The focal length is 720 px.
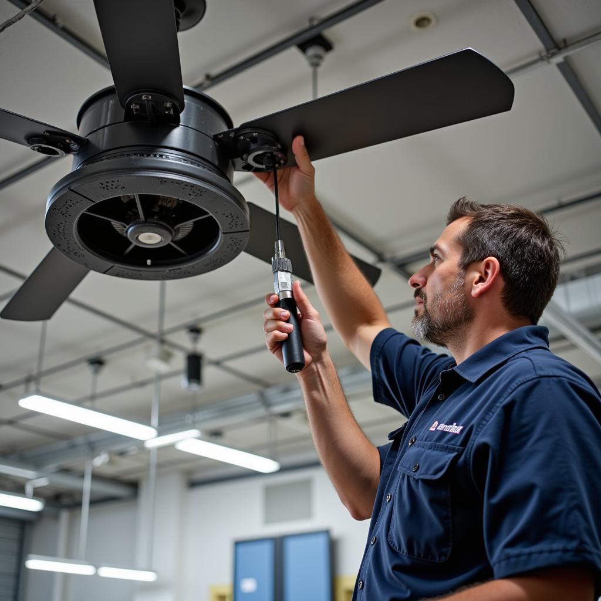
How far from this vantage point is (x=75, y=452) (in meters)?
7.72

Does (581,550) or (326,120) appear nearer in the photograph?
(581,550)

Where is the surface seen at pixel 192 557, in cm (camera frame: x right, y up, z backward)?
(-130, -311, -865)

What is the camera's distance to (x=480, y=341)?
4.46 ft

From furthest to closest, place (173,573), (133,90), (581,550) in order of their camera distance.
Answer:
(173,573), (133,90), (581,550)

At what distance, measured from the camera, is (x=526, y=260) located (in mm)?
1376

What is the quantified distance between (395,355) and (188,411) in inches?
227

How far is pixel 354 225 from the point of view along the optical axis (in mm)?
4262

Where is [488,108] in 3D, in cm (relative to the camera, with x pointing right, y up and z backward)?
(36, 37, -138)

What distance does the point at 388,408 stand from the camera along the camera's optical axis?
708cm

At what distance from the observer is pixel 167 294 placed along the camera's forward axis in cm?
502

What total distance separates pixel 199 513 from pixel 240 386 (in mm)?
2864

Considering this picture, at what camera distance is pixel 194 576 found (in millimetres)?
8531

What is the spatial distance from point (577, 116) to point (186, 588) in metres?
7.20

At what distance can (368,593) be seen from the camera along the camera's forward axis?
3.84ft

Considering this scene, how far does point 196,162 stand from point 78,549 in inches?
372

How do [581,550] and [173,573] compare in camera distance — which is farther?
[173,573]

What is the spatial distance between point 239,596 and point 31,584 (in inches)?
135

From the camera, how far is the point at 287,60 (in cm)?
310

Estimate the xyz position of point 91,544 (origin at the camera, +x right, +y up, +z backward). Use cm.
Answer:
(-279, -326, -956)

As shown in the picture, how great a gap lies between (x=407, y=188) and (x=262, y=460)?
334 cm

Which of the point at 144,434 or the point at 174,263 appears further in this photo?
the point at 144,434

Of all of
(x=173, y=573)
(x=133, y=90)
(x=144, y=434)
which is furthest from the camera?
(x=173, y=573)
